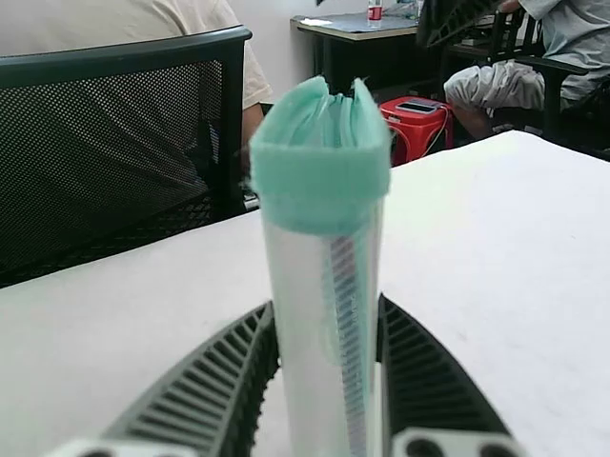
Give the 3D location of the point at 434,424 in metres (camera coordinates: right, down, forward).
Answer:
(0.024, 0.037, 0.081)

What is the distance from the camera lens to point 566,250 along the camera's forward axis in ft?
1.332

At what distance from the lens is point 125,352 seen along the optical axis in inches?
12.78

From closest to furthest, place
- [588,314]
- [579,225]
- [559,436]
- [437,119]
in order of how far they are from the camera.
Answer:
[559,436], [588,314], [579,225], [437,119]

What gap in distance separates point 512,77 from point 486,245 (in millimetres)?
1422

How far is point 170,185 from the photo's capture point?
0.672m

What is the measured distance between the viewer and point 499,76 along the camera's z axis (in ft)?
5.316

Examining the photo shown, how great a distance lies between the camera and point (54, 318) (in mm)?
360

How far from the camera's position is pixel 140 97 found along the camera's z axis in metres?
0.571

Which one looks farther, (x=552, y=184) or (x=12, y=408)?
(x=552, y=184)

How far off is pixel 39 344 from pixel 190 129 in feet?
1.275

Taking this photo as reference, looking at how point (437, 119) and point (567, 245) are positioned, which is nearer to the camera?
point (567, 245)

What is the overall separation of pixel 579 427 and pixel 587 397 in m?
0.025

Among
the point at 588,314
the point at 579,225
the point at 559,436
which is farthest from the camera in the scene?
the point at 579,225

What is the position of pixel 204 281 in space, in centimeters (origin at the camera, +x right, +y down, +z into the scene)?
(-9.3, 4.7, 39.1)

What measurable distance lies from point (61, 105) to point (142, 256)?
24.6cm

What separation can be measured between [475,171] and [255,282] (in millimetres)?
332

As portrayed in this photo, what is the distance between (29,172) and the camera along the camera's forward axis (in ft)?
1.839

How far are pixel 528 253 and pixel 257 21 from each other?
7.762 ft

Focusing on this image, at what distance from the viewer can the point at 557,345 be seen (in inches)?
12.27

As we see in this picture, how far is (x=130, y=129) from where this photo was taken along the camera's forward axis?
0.587m

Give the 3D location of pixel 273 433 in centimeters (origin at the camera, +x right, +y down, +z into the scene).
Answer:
(-2.0, 12.4, 26.3)

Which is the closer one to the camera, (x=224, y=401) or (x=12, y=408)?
(x=224, y=401)
